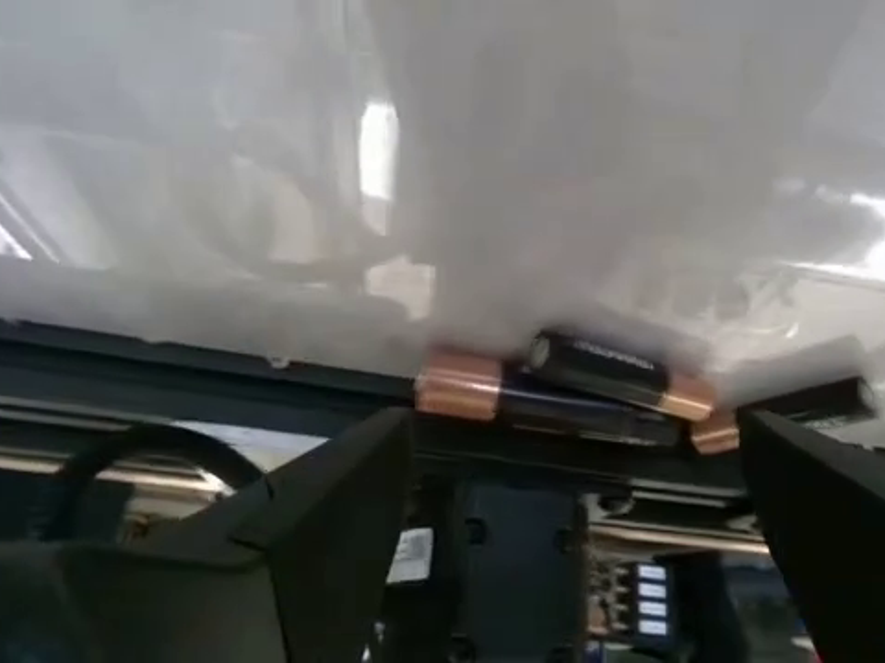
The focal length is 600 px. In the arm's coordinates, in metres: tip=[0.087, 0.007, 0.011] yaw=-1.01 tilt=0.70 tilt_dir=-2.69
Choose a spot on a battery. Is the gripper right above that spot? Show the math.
Battery: pixel (574, 361)
Spot straight below the gripper: (569, 320)
Error right in the image ≈ 0.002 m
Error up in the image ≈ -0.006 m
Image right, in the arm's axes = (cos(yaw), sin(yaw)) = (cos(-1.01), sin(-1.01)) = (0.532, -0.847)
Image up, in the arm's axes = (-sin(yaw), cos(yaw)) = (0.847, 0.532)
Move = error right × image right + error up × image up = 0.002 × (0.532, -0.847) + (-0.006) × (0.847, 0.532) = (-0.004, -0.005) m
Goal = tip + move = (0.087, 0.007) + (-0.004, -0.005) = (0.083, 0.002) m
Length of the move = √((-0.004)² + (-0.005)²) = 0.006 m
Lined up (within 0.02 m)? 0.006 < 0.02, so yes
